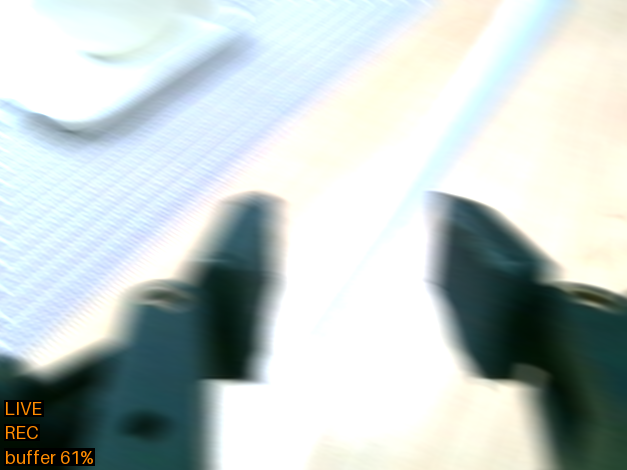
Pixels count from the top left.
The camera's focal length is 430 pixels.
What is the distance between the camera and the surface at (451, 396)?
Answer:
Approximately 151 mm.
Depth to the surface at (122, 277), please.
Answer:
Depth: 191 mm.
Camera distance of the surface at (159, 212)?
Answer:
Looks like 212 mm.
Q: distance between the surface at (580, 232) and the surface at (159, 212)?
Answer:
Roughly 199 mm.
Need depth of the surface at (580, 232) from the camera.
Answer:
It's about 188 mm away.
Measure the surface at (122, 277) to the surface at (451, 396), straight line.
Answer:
It comes to 146 mm.
